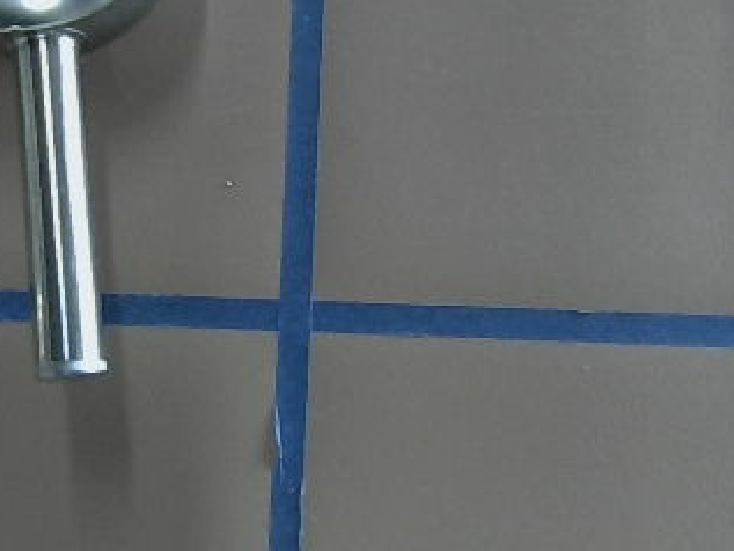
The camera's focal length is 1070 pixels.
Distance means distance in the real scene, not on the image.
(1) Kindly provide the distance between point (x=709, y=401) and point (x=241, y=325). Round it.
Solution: 15 centimetres
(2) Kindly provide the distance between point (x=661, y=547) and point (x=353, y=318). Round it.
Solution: 12 centimetres
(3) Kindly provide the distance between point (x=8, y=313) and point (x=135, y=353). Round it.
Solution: 4 centimetres
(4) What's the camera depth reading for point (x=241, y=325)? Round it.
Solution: 33 centimetres
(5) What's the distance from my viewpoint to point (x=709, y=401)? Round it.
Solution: 34 centimetres
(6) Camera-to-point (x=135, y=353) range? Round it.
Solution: 33 centimetres
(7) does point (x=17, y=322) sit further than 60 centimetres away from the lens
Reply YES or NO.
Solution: NO
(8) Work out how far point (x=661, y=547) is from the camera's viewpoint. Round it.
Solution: 34 centimetres
